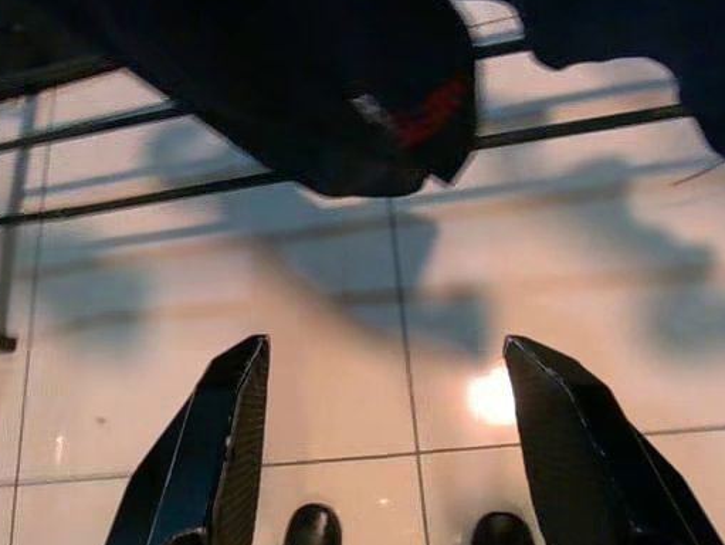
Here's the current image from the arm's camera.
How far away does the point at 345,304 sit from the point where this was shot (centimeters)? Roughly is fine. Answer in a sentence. Looking through the camera, the point at 345,304 is about 77 cm away.
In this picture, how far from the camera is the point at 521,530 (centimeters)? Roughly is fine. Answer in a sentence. The depth at the point at 521,530 is 61 cm.
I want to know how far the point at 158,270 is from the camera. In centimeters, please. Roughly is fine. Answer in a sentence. The point at 158,270 is at a depth of 84 cm.
